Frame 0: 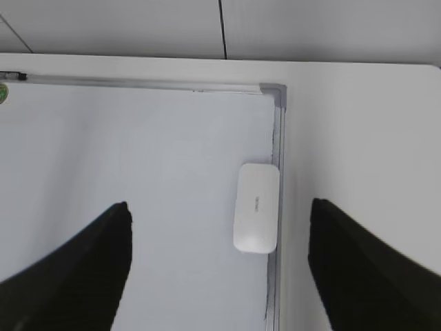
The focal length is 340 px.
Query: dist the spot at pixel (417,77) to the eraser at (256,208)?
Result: 35.1 centimetres
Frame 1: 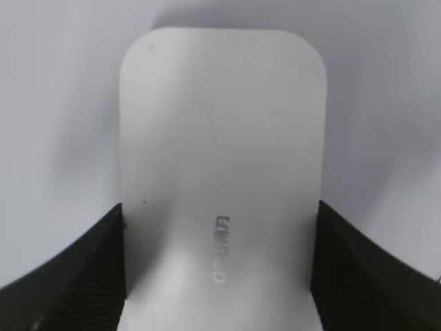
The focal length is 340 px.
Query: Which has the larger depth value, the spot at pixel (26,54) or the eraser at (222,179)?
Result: the spot at pixel (26,54)
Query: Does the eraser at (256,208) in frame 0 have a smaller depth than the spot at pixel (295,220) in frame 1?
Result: no
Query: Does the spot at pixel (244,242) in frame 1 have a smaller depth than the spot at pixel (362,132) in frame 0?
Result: yes
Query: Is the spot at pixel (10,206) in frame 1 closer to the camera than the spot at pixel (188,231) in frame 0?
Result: yes
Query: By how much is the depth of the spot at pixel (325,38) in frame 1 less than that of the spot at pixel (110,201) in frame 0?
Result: 40.6 centimetres
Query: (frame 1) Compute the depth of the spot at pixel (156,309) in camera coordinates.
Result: 10.7 centimetres
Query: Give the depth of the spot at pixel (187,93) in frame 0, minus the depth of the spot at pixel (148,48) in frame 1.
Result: 50.0 centimetres
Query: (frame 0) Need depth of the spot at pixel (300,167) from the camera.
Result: 52.8 centimetres
